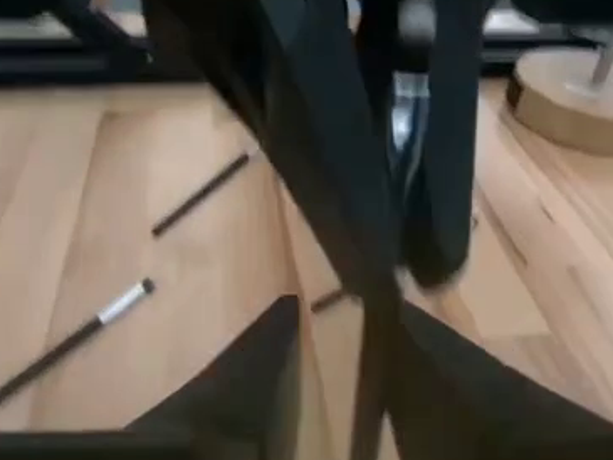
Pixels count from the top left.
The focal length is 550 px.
point <188, 182> / the silver ferrule near <407, 89> distance: 320 mm
point <234, 407> z-depth: 62 mm
larger camera distance point <62, 378> or the silver ferrule near <407, 89>: Point <62, 378>
line length point <62, 378> to point <234, 407>: 233 mm
point <597, 388> distance from viewpoint: 280 mm
depth of point <360, 272>: 81 mm
